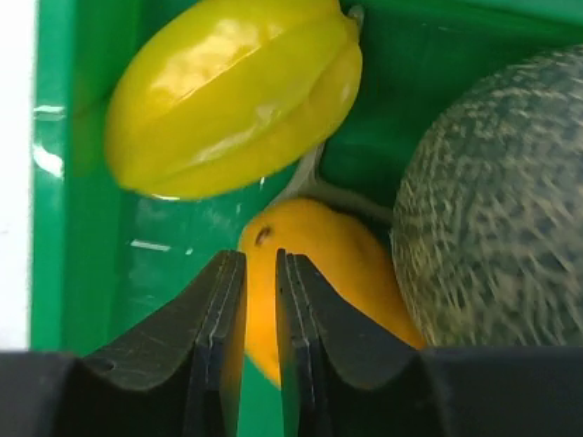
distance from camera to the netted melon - 12.6 cm
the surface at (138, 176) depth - 18.7 cm
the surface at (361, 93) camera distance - 21.7 cm
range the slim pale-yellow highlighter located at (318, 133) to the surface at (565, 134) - not visible
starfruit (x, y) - (238, 104)
